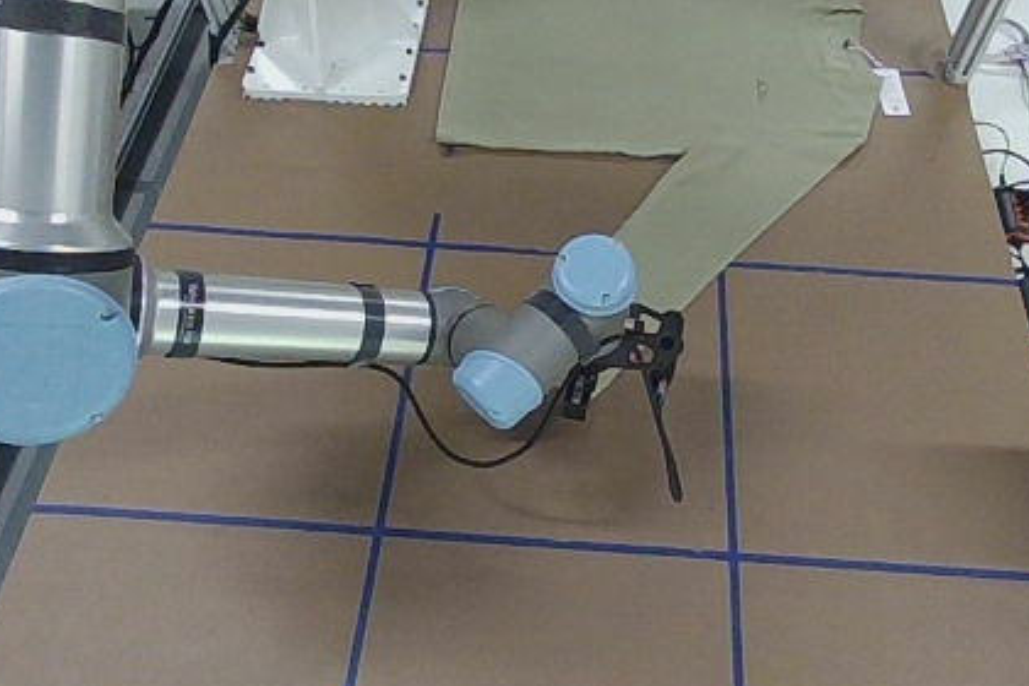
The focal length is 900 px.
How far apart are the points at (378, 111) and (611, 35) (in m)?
0.407
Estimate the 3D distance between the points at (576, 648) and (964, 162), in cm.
90.2
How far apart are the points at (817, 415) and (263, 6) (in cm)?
102.1
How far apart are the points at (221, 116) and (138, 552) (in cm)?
67.5
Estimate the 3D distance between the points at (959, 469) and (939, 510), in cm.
6.1
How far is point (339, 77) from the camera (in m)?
1.416
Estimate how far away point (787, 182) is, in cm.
131.6
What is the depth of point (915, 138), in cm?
137.4
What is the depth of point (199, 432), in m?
1.089
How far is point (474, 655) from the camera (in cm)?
94.8
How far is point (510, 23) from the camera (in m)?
1.513
